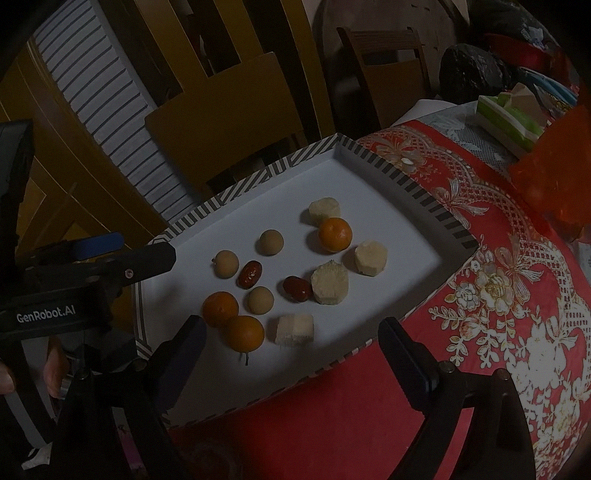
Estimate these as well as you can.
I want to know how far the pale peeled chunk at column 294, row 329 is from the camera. About 165 mm
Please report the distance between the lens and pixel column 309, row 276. About 215 mm
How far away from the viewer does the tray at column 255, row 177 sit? About 266 mm
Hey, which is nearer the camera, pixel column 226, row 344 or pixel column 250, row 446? Pixel column 250, row 446
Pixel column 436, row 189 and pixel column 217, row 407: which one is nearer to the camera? Pixel column 217, row 407
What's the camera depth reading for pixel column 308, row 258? About 225 mm
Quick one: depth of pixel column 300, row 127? About 603 mm
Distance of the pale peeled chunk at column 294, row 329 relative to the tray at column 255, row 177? About 188 mm
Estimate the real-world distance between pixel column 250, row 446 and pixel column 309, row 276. About 172 mm
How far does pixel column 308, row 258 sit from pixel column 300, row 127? About 540 mm
